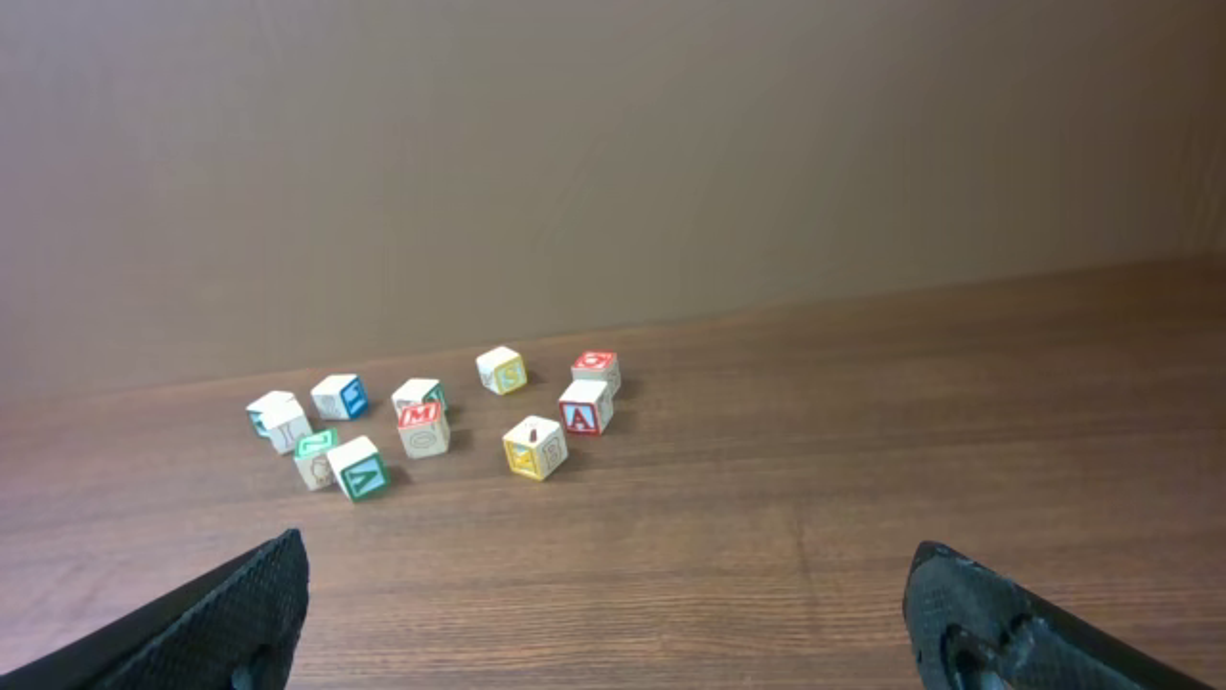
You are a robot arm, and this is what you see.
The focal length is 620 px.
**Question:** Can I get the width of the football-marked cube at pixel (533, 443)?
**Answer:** 4.7 centimetres.

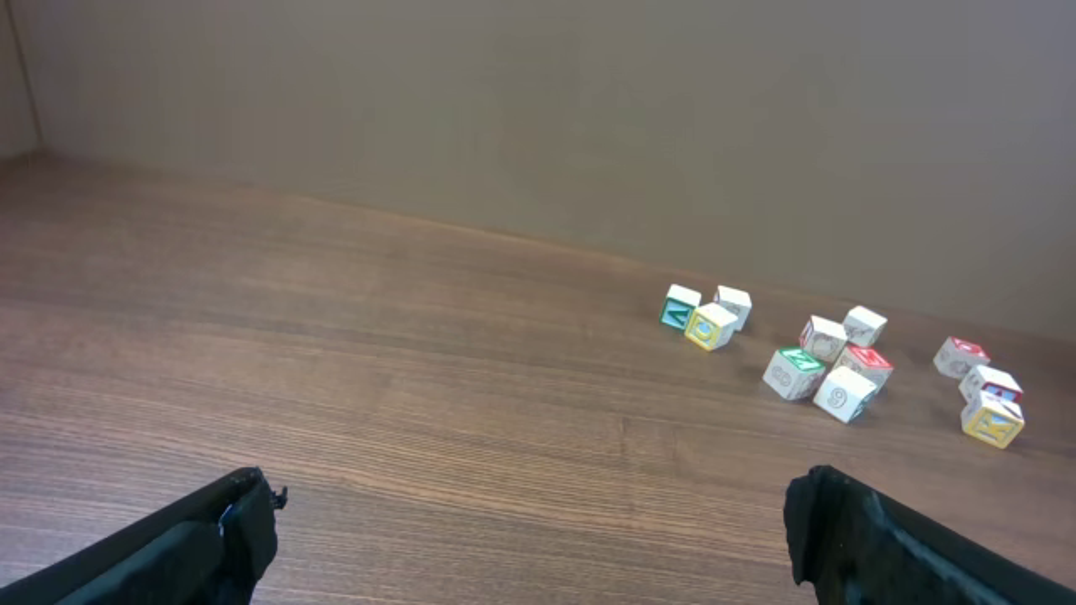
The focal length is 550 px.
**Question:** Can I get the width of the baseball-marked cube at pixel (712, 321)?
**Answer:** 4.1 centimetres.

